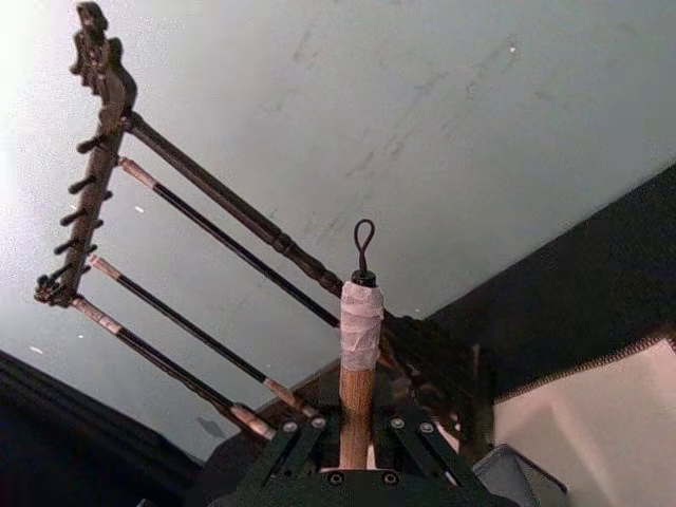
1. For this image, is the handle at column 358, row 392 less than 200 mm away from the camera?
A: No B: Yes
B
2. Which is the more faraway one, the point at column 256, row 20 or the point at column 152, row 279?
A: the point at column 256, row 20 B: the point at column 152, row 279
B
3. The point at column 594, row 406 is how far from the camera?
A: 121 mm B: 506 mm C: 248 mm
C
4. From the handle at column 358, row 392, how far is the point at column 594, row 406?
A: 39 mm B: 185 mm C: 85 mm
B
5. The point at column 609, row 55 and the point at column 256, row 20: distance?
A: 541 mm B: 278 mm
B
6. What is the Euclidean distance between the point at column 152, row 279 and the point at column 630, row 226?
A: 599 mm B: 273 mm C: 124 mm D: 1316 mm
A
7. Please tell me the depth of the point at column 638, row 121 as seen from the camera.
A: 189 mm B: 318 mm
B
